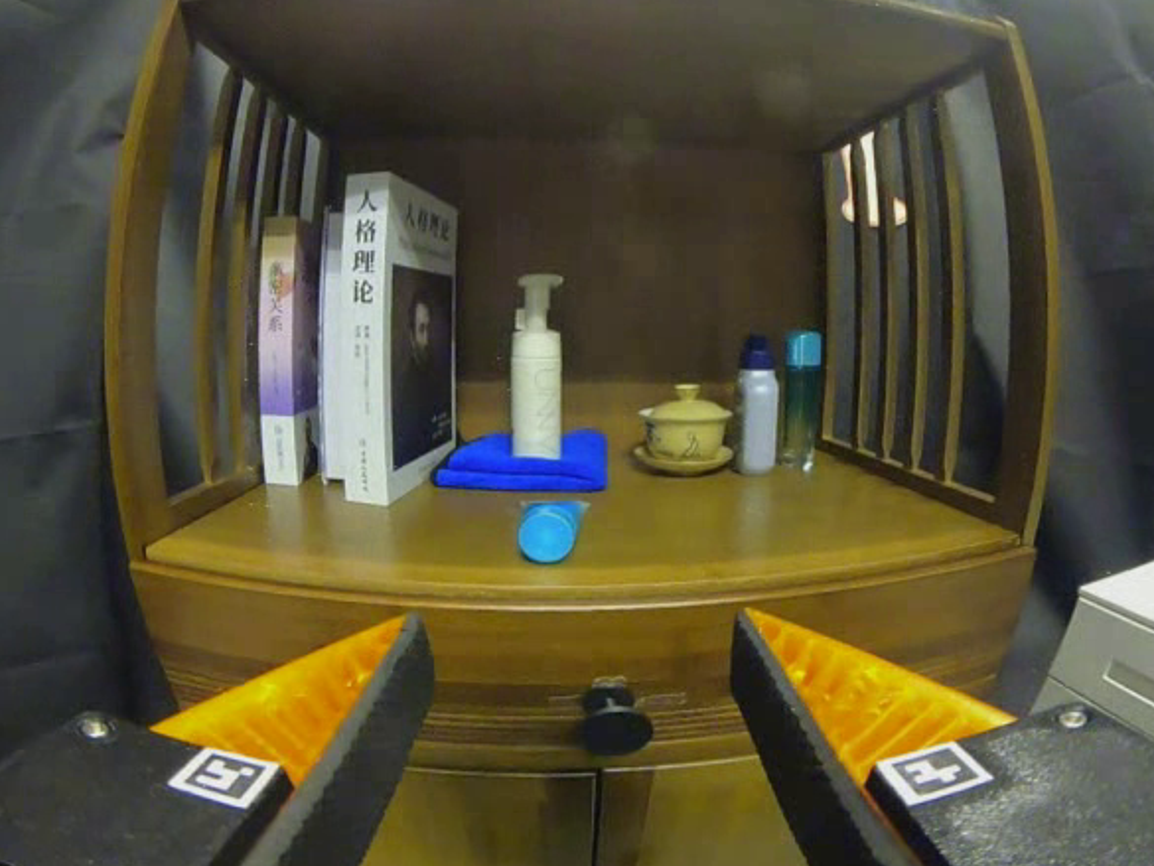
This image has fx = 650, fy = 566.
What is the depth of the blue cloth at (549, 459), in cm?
54.0
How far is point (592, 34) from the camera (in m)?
0.401
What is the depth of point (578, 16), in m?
0.373
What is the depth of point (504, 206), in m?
0.658
